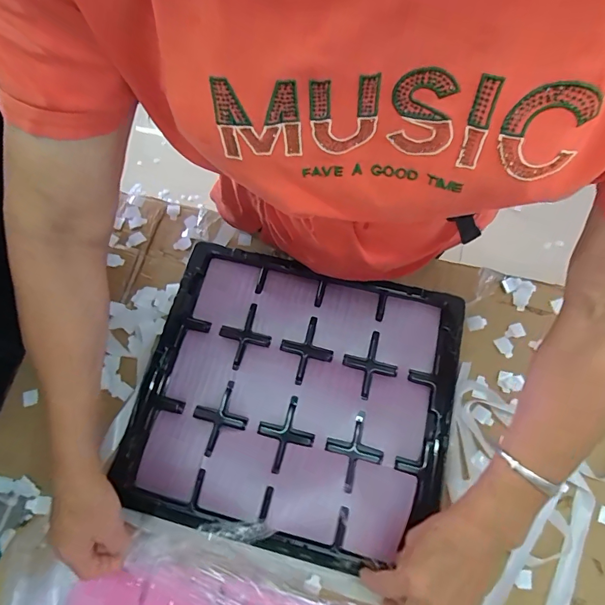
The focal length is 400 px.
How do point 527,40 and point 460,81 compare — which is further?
point 460,81

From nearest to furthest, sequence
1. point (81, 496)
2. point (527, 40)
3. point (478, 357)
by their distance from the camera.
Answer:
point (527, 40), point (81, 496), point (478, 357)

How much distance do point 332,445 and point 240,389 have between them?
12.9cm

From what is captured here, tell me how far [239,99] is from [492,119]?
13.2 cm

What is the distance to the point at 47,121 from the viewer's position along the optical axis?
0.237m

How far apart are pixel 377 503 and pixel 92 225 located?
393mm

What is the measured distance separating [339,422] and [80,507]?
273 mm

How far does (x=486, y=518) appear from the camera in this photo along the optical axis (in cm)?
33.0

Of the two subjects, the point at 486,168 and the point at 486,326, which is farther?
the point at 486,326

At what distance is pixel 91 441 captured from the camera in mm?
376

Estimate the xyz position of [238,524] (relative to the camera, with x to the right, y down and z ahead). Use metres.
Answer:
(-0.067, 0.232, 0.418)

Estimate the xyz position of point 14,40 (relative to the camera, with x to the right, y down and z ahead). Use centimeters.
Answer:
(-15.3, -13.9, 21.3)

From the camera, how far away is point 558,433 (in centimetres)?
30.8

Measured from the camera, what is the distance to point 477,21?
17.6 centimetres

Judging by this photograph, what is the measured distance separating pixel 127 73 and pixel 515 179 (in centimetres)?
22.9

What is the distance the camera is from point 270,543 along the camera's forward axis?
43.6 cm

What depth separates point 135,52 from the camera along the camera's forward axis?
0.218 m

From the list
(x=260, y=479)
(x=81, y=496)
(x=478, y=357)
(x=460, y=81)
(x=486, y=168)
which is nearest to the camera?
(x=460, y=81)

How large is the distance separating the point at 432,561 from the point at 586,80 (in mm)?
363

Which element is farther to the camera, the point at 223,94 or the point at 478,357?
the point at 478,357

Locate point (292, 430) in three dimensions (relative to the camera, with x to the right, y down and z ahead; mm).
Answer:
(-12, 150, 471)

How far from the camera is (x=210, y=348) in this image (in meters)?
0.514

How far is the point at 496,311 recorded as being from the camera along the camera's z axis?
534 millimetres
